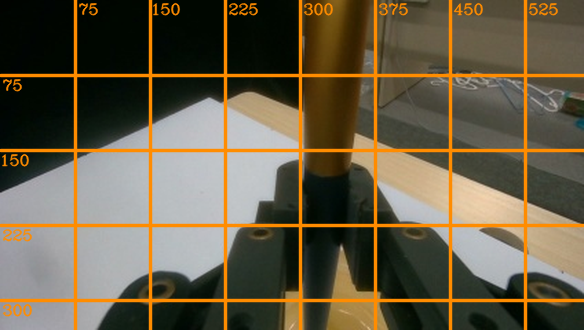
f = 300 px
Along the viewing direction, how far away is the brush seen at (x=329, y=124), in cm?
7.3 cm
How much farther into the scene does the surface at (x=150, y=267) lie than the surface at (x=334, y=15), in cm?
25.3 cm
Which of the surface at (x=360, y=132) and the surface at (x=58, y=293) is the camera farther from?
The surface at (x=360, y=132)
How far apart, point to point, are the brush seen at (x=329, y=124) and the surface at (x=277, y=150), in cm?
38.6 cm
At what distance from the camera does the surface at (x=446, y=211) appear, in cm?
36.6 cm
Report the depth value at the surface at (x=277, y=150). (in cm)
45.8 cm
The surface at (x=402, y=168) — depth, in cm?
43.3 cm
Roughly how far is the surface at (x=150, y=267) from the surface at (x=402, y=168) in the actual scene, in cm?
34.7 cm
